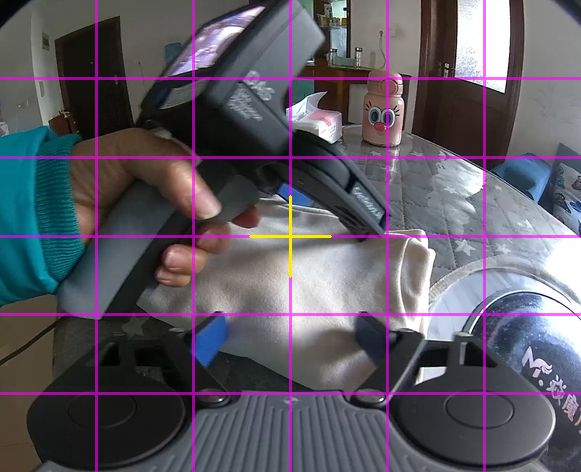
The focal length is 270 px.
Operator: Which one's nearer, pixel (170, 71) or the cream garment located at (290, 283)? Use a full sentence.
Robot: Of the cream garment located at (290, 283) and pixel (170, 71), the one nearer the lens is pixel (170, 71).
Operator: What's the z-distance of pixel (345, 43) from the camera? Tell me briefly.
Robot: The z-distance from the camera to pixel (345, 43) is 84.8 inches.
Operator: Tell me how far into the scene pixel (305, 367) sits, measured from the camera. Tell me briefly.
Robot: Along the camera's viewing axis, pixel (305, 367) is 5.5 inches out.
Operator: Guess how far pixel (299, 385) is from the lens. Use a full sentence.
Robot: Seen from the camera, pixel (299, 385) lies at a depth of 5.9 inches.
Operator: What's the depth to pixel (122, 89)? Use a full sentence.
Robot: The estimated depth of pixel (122, 89) from the camera is 115.2 inches.
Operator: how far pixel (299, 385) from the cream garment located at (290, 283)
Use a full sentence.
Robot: The straight-line distance between pixel (299, 385) and the cream garment located at (290, 283) is 2.6 inches.
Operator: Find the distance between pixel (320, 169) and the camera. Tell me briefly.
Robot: Pixel (320, 169) sits 4.6 inches from the camera.
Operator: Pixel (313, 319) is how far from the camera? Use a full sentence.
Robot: The distance between the camera and pixel (313, 319) comes out to 6.3 inches.
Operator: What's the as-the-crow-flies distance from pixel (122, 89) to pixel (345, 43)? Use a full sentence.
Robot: Measured point to point, pixel (122, 89) and pixel (345, 43) are 126.5 inches apart.
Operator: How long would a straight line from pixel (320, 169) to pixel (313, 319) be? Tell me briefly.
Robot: The straight-line distance between pixel (320, 169) and pixel (313, 319) is 3.5 inches.
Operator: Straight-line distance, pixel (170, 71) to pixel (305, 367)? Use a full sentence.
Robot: The direct distance between pixel (170, 71) and pixel (305, 367) works out to 6.9 inches.
